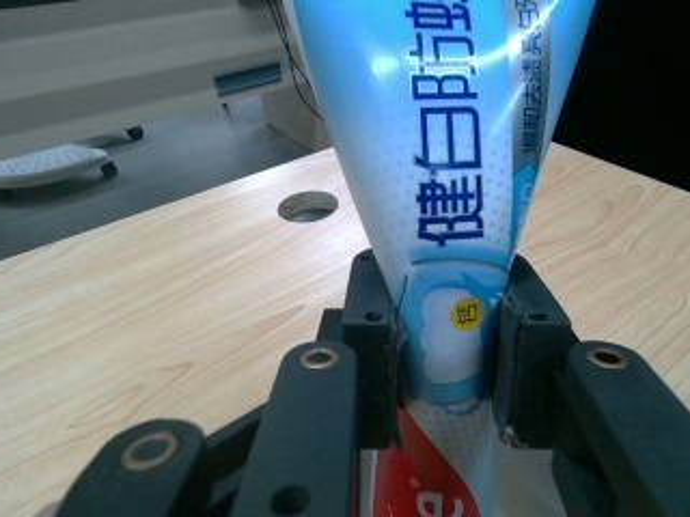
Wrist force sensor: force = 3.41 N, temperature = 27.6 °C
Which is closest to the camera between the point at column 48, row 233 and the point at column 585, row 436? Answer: the point at column 585, row 436
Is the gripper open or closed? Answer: The gripper is closed around an object.
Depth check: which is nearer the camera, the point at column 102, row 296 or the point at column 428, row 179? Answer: the point at column 428, row 179
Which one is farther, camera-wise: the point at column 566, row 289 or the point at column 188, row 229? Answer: the point at column 188, row 229
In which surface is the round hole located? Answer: The round hole is in the light wooden tabletop.
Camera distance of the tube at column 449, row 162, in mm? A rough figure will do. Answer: 76 mm
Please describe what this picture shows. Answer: The picture shows a black gripper holding a blue, white and red tube with Chinese lettering in front of a light wooden tabletop, with a grey floor and pale furniture in the background.
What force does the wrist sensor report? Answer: The wrist sensor reports a force of 3.41 N.
